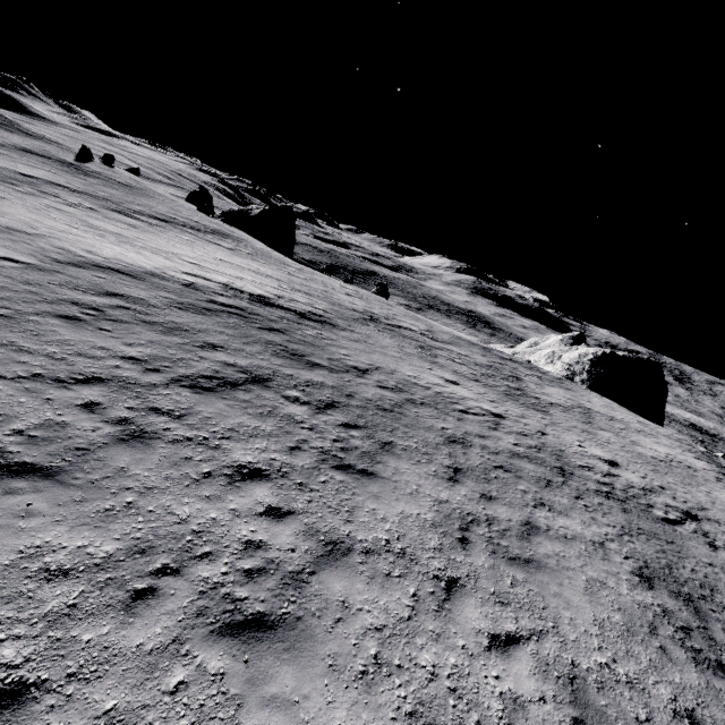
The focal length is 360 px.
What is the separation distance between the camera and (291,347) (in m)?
14.2

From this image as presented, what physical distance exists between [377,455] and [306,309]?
517 inches

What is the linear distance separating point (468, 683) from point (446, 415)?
9572mm

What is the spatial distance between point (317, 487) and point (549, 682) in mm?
4741

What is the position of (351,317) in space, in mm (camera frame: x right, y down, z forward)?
(-694, -2887, 23391)

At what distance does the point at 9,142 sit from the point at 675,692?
5496 centimetres

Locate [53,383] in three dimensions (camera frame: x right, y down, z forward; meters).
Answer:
(-6.09, 0.41, 7.15)

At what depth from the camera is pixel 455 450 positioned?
11469 mm

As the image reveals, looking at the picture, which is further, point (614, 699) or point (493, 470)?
point (493, 470)

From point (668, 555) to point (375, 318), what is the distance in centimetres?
1945

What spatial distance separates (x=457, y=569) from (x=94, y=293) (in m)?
13.0

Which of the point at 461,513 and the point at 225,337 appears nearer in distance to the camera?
the point at 461,513

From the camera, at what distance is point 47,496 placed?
503 centimetres

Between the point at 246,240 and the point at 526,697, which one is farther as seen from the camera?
the point at 246,240

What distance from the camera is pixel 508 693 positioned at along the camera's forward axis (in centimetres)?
500

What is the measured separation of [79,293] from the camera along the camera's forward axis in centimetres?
1124

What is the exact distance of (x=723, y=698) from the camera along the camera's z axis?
252 inches

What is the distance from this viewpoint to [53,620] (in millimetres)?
3844

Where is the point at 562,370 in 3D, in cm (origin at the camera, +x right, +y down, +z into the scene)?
(2137, 91, 3875)

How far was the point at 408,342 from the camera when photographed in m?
23.0

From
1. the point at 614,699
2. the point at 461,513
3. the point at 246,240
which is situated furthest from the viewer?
the point at 246,240

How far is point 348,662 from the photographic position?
4.59 m

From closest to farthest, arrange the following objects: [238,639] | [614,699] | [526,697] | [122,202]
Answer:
[238,639]
[526,697]
[614,699]
[122,202]
